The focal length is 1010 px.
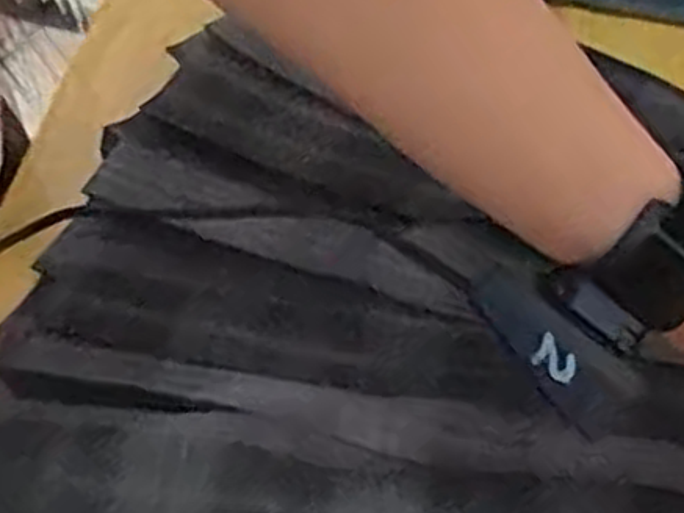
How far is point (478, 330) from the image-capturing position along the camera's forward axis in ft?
1.553

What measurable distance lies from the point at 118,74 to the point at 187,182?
127 millimetres

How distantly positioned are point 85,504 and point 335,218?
0.186 m

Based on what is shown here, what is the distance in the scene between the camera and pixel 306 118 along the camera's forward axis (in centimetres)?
55.8

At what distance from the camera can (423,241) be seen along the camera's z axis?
1.647ft

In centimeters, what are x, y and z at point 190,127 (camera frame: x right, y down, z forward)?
(-7.7, -6.6, 54.9)

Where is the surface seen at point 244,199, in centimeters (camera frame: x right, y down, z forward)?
(-4.8, -2.8, 52.6)

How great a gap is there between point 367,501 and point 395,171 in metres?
0.188

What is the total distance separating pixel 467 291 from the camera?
0.484 metres

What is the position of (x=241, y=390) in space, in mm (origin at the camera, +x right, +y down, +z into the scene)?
(-44, 60, 455)

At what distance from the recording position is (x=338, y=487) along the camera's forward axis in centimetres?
42.6

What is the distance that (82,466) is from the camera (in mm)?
427

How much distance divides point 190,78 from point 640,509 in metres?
0.325

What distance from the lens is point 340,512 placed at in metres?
0.421

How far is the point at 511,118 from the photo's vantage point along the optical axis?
1.039ft

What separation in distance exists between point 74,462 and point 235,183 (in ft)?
0.557

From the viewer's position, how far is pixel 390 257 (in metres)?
0.499

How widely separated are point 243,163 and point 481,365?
16.9cm
